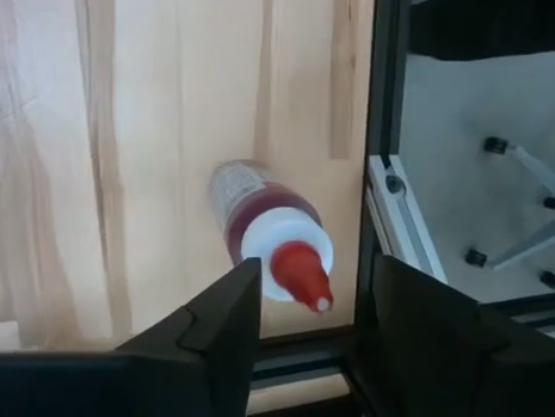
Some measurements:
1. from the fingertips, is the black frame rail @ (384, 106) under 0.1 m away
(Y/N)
N
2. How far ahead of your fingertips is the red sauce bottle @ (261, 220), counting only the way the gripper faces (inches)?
0.9 in
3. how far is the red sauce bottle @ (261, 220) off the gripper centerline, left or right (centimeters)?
Left by 1.9 cm
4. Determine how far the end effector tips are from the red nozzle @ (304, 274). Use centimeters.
0.6 cm
